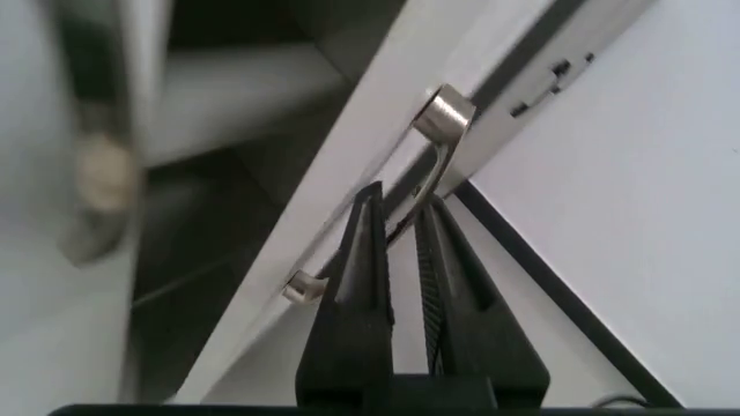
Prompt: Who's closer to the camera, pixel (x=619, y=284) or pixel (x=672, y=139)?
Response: pixel (x=672, y=139)

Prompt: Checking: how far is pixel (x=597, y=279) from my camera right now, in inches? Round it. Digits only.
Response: 32

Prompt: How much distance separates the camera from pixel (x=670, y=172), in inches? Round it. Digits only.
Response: 27

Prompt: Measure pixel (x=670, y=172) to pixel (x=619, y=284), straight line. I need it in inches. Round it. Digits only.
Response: 10

